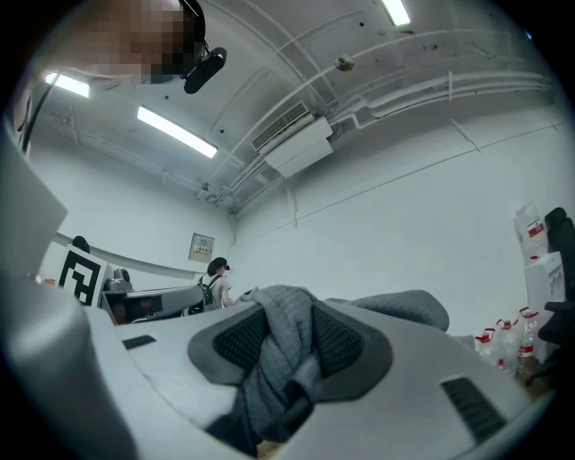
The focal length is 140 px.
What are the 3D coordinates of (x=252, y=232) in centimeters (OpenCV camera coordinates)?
(-77.3, -0.3, 274.6)

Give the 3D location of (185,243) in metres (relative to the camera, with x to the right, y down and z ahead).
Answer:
(-2.081, 0.213, 2.331)

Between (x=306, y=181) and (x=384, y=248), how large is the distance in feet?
5.21

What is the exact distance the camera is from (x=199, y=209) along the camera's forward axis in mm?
2730

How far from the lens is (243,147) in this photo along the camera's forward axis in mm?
2150

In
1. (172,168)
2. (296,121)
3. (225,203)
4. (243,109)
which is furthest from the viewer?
(225,203)

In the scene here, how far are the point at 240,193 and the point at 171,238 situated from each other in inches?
69.22

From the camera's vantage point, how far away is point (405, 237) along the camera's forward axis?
3.597 feet

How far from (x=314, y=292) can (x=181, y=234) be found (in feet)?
8.74

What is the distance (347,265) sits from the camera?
1403 millimetres

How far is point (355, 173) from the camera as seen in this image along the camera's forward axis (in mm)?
1680

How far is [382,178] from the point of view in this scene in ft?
4.58

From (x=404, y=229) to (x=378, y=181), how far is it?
67.0 centimetres

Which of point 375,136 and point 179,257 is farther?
point 179,257

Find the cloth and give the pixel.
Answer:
(285, 358)

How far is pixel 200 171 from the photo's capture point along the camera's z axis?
240.6 cm

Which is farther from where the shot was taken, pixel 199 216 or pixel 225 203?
pixel 225 203

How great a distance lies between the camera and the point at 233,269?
2.79 m
